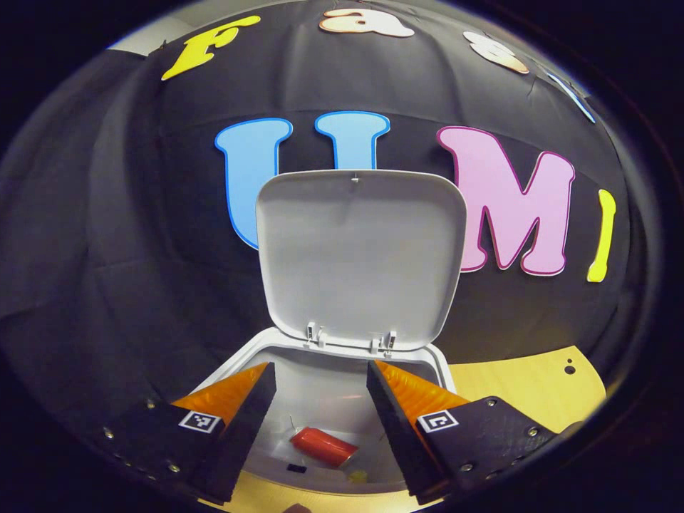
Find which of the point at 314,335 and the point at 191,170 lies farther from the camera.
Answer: The point at 191,170.
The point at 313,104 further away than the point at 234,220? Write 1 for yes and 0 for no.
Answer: 0
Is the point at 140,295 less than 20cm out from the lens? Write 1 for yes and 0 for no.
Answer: 0
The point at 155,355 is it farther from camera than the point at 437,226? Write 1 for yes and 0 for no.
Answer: 1
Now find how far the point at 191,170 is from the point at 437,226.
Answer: Roughly 49.4cm.
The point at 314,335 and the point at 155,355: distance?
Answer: Roughly 65.1cm.
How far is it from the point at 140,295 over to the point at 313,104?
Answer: Roughly 68.9cm.
